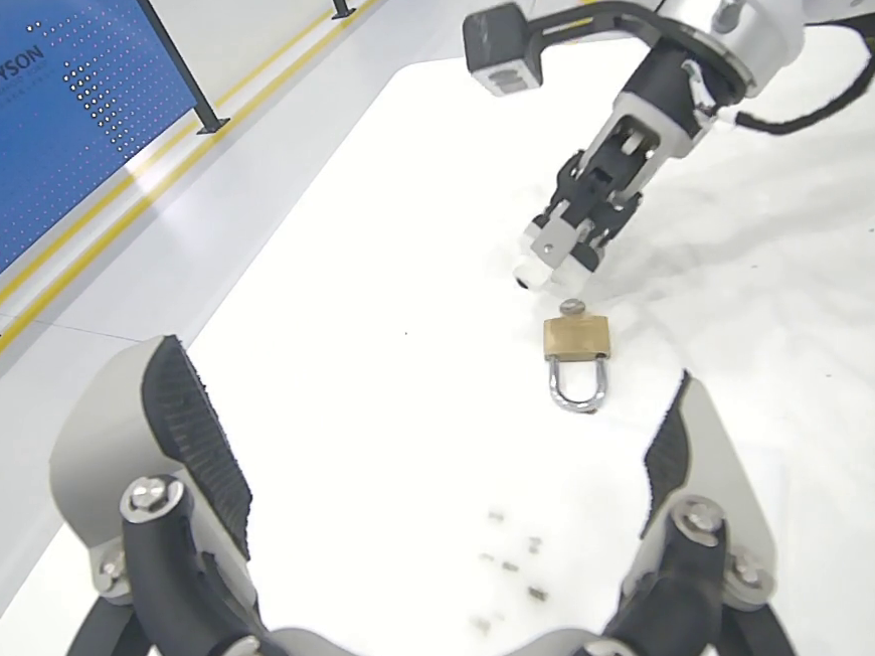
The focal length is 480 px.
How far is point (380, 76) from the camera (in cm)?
236.0
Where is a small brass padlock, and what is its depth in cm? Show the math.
Pixel: (571, 338)
Edges: (544, 356), (607, 356)
Span in the image = 607 - 544 = 63 px
Real span: about 4.3 cm
Depth = focal length * real span / span in the image = 480 * 4.3 / 63 = 32.8 cm
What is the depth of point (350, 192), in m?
0.537
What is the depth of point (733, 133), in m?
0.447
